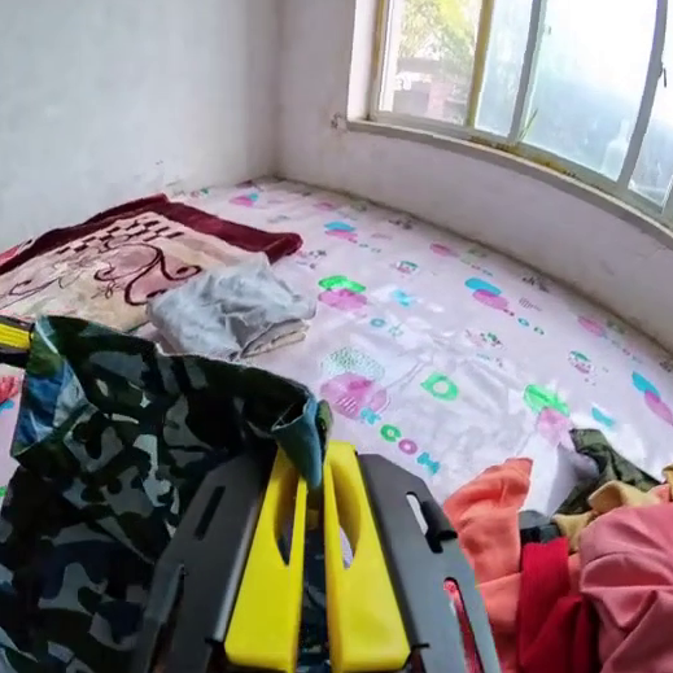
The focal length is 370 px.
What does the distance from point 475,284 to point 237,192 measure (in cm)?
183.1

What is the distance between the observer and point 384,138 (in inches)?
93.38

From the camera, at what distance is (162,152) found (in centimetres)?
226.6

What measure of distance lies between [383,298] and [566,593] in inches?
47.48

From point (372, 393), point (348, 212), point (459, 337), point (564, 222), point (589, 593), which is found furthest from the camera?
point (348, 212)

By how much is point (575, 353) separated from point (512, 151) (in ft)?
4.61

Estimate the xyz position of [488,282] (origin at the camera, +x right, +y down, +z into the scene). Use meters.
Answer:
(0.757, -0.300, 1.798)

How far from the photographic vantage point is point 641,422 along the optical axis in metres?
1.11

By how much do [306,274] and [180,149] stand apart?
1.64 metres

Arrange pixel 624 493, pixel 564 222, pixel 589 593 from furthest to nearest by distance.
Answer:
pixel 564 222
pixel 624 493
pixel 589 593

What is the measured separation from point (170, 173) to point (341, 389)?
2.23 meters

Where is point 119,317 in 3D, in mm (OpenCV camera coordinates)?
(-734, -101, 1143)

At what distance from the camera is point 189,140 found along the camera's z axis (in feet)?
7.82

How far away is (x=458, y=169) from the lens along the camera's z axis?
2.16m

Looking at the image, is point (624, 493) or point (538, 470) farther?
point (538, 470)

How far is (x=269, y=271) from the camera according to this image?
4.046 ft

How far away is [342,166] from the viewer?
2.68 m

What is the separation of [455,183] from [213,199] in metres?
1.60

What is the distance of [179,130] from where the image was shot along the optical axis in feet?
7.50

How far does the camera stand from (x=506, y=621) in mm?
412

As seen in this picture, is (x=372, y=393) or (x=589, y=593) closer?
(x=589, y=593)

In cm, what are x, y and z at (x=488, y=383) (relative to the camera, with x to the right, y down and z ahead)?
(49.1, 13.2, 113.3)
